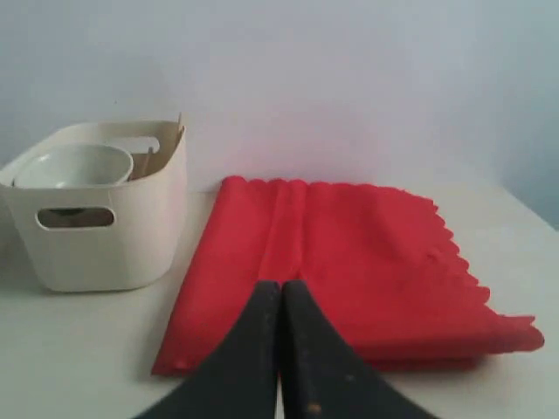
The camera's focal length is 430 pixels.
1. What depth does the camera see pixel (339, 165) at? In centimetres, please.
roughly 73.0 cm
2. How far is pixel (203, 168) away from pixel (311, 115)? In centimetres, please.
roughly 20.3 cm
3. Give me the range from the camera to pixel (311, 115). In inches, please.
roughly 27.1 in
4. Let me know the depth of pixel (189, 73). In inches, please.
roughly 25.7 in
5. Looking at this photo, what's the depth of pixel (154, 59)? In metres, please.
roughly 0.643 m
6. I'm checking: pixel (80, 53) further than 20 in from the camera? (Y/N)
Y
